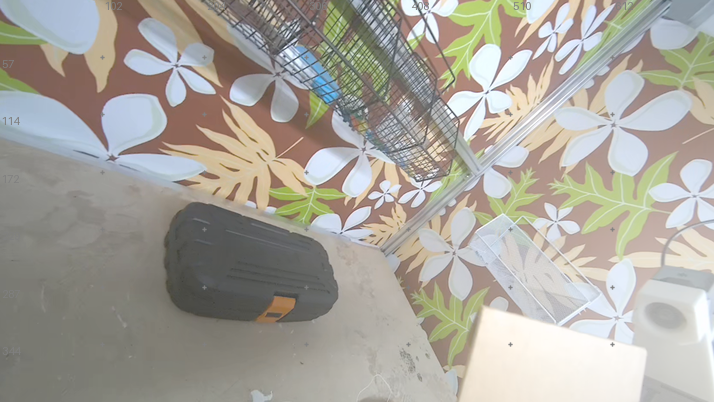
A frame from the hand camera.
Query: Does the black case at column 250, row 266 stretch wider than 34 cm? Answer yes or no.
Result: no
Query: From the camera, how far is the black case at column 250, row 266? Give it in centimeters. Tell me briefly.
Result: 38.1 cm, roughly.
